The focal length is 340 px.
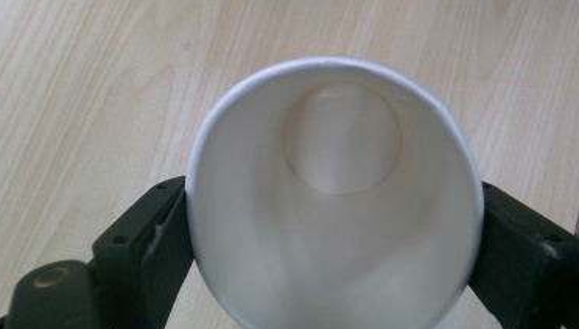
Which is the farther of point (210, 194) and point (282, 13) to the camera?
point (282, 13)

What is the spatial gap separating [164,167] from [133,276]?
122 mm

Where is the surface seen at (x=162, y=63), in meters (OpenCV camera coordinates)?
(-0.069, -0.055, 0.185)

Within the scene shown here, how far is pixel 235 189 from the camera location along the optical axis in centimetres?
10.2

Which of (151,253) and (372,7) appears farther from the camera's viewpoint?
(372,7)

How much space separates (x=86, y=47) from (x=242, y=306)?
0.171m

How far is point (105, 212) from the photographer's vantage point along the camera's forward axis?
0.173 m

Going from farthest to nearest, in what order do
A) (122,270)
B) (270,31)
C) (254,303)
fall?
(270,31)
(254,303)
(122,270)

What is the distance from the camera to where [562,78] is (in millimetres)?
195

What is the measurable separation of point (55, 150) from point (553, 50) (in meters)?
0.283

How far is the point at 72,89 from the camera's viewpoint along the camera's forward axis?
0.592 feet

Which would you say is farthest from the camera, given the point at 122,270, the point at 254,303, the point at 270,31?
the point at 270,31

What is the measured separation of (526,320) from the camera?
0.067 metres

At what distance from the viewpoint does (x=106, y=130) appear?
0.586 ft

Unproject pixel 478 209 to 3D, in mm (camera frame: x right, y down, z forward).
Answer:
(44, 11, 79)

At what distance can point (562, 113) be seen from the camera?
0.193 meters

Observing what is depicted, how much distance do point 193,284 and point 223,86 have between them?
106 mm

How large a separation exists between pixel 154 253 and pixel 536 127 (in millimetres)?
210

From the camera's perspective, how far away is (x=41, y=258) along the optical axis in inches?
6.62

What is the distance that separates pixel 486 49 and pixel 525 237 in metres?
0.165

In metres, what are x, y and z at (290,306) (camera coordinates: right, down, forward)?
(0.000, 0.039, 0.092)

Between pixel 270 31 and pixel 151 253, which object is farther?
pixel 270 31

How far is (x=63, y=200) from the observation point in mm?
173
